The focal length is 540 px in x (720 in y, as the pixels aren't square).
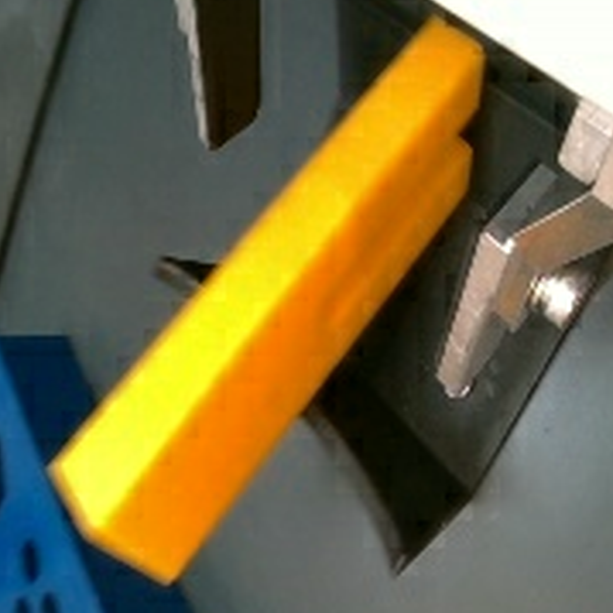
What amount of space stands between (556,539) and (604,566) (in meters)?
0.02

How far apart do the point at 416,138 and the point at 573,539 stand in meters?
0.12

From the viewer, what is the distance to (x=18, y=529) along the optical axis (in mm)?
292

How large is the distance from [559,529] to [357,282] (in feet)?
0.35

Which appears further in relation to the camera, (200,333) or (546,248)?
(200,333)

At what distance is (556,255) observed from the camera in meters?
0.11

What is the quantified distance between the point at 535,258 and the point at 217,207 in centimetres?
20.5

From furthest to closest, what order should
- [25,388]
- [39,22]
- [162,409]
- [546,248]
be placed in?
[39,22]
[25,388]
[162,409]
[546,248]

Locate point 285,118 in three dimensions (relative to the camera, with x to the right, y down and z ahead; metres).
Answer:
(-0.010, -0.069, 0.264)

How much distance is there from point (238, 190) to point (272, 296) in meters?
0.15

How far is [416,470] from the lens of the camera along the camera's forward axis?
7.61 inches

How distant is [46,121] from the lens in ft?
1.21

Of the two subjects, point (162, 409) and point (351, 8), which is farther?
point (351, 8)

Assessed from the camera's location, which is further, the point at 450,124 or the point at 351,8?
the point at 351,8

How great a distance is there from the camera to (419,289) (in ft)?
0.72

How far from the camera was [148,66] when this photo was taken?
0.32 metres

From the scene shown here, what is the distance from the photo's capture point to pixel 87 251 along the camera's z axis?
34.3 centimetres

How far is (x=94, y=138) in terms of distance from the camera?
342 millimetres

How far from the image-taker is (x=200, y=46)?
124 millimetres

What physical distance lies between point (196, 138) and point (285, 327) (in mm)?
173

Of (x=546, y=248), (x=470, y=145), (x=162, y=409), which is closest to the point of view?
(x=546, y=248)

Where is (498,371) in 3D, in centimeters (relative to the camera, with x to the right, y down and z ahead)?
(7.2, 1.8, 20.2)

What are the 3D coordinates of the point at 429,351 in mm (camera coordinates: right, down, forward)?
(49, 14, 216)
